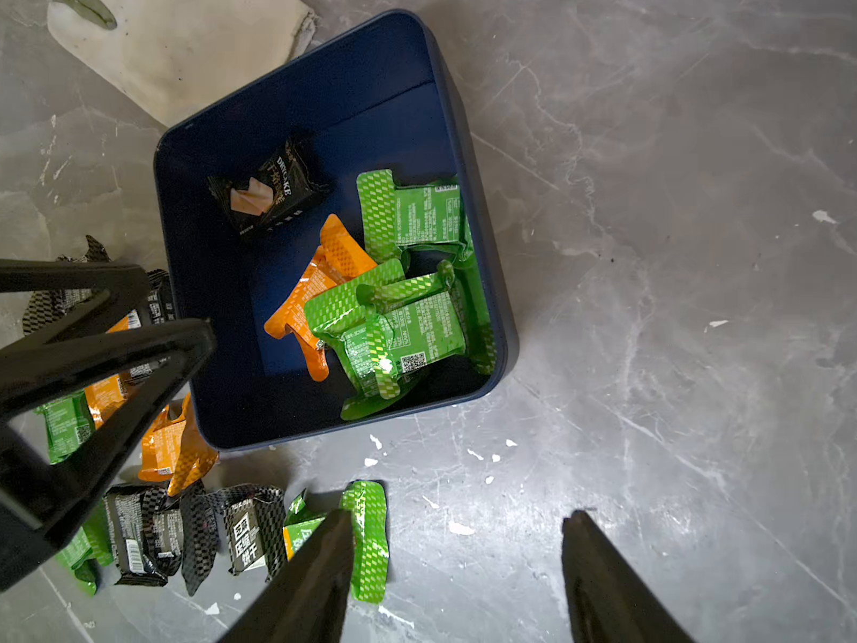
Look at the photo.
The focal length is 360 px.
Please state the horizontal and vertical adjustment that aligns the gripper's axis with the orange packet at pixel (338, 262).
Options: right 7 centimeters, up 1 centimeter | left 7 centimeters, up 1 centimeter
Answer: left 7 centimeters, up 1 centimeter
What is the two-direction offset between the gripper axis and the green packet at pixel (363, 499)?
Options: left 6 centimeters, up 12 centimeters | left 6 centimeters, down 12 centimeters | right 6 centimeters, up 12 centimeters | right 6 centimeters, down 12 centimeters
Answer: left 6 centimeters, down 12 centimeters
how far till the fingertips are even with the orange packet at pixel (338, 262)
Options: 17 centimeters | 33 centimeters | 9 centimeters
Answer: 17 centimeters
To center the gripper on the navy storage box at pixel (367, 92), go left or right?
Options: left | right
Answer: left
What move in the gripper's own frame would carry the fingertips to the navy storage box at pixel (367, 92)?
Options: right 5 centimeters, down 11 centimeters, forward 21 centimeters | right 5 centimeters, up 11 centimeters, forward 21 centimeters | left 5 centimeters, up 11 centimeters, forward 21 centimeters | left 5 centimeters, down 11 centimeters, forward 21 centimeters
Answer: left 5 centimeters, up 11 centimeters, forward 21 centimeters
